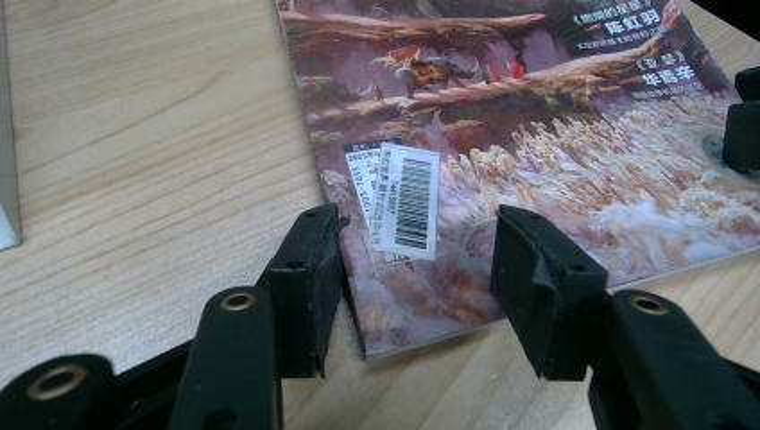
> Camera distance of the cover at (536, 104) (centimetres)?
around 15 centimetres
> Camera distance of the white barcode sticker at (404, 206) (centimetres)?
around 10 centimetres
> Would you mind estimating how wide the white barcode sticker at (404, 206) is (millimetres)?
around 17 millimetres
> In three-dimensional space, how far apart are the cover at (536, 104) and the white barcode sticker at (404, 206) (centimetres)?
around 8 centimetres
